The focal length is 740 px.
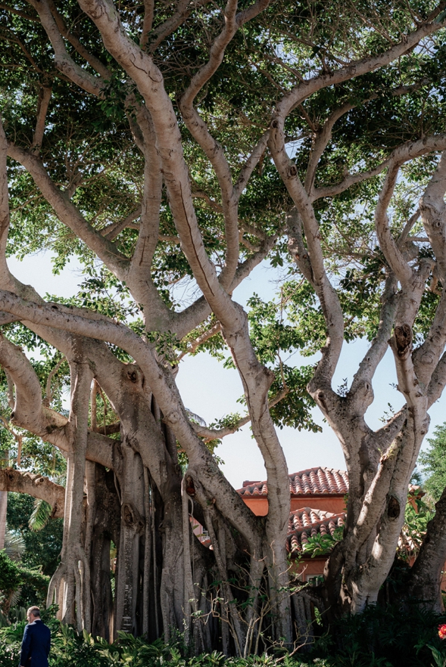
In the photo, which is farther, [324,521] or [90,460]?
[324,521]

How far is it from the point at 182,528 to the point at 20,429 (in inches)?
180

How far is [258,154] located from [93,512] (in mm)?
5743

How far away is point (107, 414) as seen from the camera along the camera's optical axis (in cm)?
1563

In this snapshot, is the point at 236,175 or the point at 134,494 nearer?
the point at 134,494

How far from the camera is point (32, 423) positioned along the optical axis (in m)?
10.7

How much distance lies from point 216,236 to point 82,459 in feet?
16.6

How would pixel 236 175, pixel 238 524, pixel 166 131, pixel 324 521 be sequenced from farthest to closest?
pixel 324 521 > pixel 236 175 > pixel 238 524 > pixel 166 131

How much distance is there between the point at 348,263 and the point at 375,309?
109cm

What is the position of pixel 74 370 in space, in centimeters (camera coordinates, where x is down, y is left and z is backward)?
(53, 216, -1087)

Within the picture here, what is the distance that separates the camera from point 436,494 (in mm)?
27856

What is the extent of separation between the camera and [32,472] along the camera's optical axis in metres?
14.3

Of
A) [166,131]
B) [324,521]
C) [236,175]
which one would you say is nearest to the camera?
[166,131]

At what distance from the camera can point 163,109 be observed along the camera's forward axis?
25.2 ft

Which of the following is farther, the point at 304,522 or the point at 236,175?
the point at 304,522

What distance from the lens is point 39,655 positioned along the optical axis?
24.3 ft

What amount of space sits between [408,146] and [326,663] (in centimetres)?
632

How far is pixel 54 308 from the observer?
833 cm

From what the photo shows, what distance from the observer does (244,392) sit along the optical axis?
386 inches

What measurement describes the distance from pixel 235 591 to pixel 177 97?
6.62 m

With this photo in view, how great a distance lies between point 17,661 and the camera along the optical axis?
824cm

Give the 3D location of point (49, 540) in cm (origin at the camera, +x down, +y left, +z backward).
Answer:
(962, 805, -3481)

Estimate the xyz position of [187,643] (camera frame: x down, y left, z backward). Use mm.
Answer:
(3937, 450, -9471)
